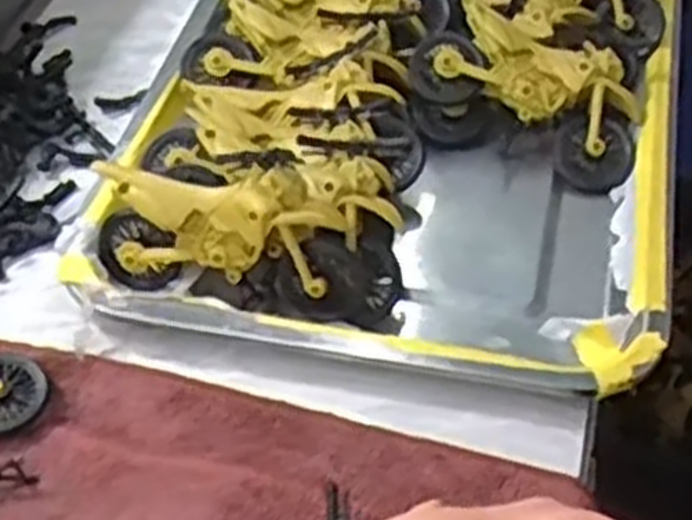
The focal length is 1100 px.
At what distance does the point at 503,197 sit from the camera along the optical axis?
1.731 ft

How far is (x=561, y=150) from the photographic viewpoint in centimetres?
54.1

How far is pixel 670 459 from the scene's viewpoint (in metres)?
1.100

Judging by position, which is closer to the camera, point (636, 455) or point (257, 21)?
point (257, 21)

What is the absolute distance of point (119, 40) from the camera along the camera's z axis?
0.626 m

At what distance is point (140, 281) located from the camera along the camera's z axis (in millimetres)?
488

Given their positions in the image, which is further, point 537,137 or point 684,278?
point 684,278

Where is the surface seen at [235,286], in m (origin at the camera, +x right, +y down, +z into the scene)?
(-0.048, 0.012, 0.480)

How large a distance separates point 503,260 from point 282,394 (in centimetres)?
12.1

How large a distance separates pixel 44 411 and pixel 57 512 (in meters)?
0.048

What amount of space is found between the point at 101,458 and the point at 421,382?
130mm

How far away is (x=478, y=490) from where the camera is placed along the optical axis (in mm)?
418

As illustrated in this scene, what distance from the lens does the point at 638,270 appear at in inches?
18.63

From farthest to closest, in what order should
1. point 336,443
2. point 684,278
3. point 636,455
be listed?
point 684,278 → point 636,455 → point 336,443

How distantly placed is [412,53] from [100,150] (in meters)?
0.166

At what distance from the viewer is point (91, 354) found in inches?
18.51

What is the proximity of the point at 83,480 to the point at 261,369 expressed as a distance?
87 millimetres

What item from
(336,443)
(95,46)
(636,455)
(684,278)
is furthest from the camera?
(684,278)

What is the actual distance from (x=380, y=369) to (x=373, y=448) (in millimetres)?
36

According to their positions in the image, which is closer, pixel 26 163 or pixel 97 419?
pixel 97 419

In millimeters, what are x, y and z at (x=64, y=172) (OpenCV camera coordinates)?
(-140, -44, 549)

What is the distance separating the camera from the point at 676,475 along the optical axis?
3.573 feet

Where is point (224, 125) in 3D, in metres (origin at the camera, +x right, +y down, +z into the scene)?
(-0.055, -0.061, 0.498)
